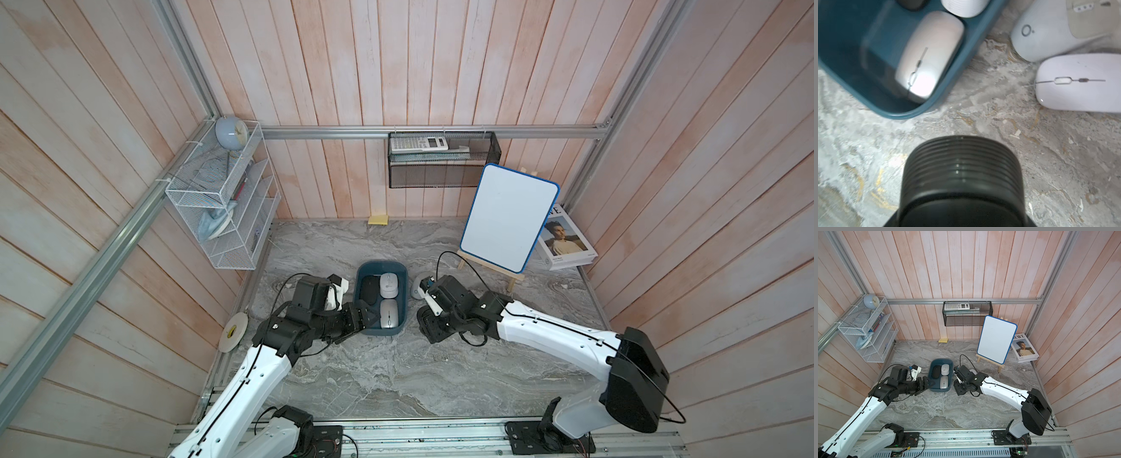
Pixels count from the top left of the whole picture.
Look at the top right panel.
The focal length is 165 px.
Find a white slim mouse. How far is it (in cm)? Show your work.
Position in the image: (1091, 82)
Edges: (1091, 111), (1093, 53)
Apparent span = √((1093 - 1091)² + (111 - 53)²) = 58 px
True span ≈ 5.8 cm
Depth = focal length × true span / apparent span = 165 × 5.8 / 58 = 16.5 cm
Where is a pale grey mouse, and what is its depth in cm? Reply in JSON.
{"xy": [1063, 20], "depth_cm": 16.6}
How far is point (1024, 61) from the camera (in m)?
0.21
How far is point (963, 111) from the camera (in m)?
0.21
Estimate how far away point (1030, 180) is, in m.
0.20
